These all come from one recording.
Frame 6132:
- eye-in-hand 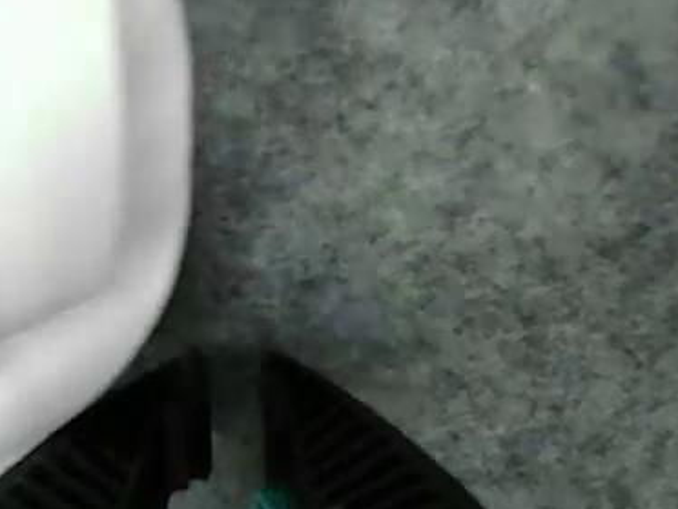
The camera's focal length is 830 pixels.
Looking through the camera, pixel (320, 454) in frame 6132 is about 10.4 cm away.
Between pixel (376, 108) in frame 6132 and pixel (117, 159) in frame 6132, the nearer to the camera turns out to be pixel (117, 159) in frame 6132.
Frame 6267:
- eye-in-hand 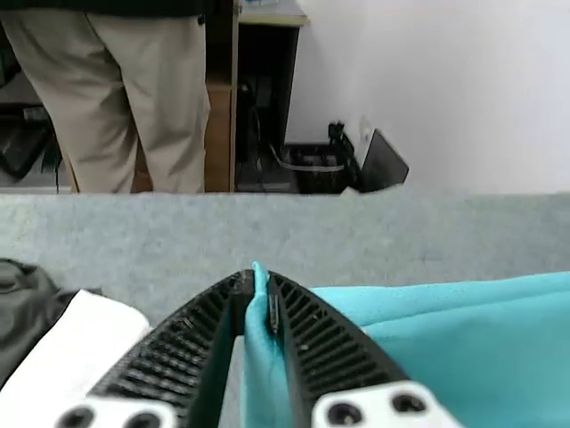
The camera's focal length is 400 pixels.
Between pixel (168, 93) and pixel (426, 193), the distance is 55.3 cm.
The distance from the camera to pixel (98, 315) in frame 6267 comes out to 43.0 cm.
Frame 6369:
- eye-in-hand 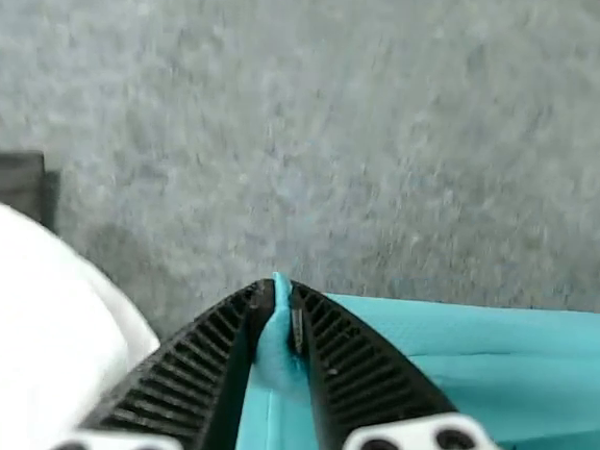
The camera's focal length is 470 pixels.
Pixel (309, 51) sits 25.2 cm from the camera.
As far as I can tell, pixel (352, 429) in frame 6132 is 10.9 cm from the camera.
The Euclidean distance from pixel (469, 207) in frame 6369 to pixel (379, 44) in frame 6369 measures 10.0 cm.
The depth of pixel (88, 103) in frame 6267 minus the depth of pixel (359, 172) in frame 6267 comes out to -51.3 cm.
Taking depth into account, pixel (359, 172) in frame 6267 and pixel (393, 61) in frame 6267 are 39.0 cm apart.
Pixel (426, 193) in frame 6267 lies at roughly 65.4 cm from the camera.
